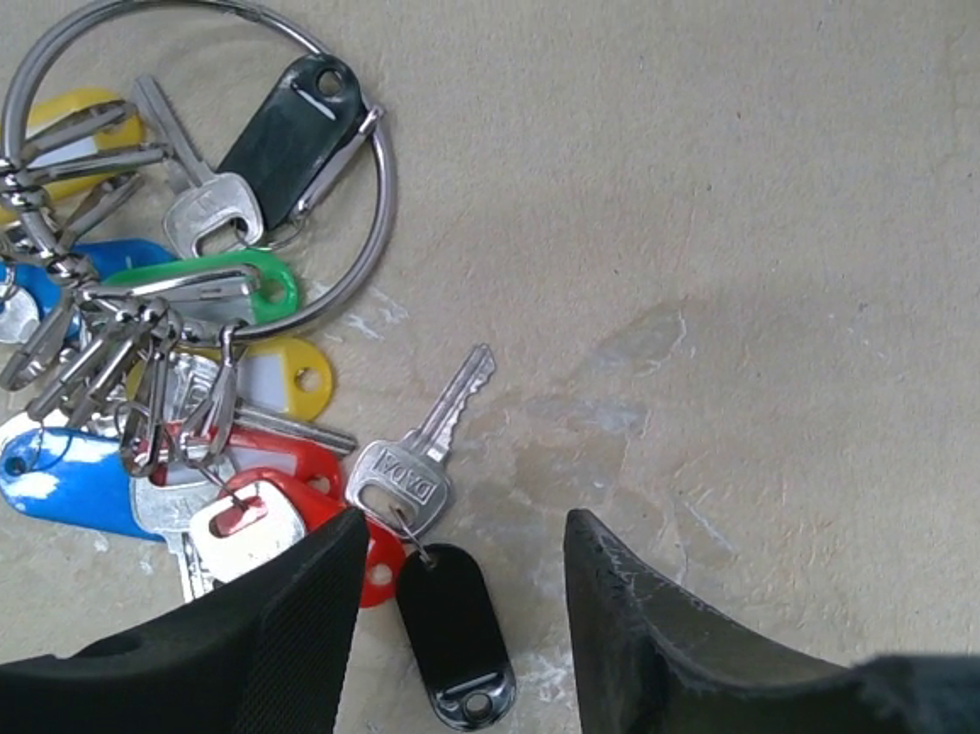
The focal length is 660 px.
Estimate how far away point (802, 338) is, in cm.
18.0
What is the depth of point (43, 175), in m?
0.143
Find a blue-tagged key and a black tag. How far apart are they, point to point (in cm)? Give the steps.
Blue-tagged key: at (58, 474), depth ≈ 15.5 cm
Black tag: at (450, 621), depth ≈ 16.4 cm
Gap in the image plane ≈ 9.9 cm
Depth gap = 16.4 - 15.5 = 0.9 cm
Total distance = √(gap in the image plane² + depth gap²) = √(9.9² + 0.9²) = 9.9 cm
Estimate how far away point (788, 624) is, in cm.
17.6
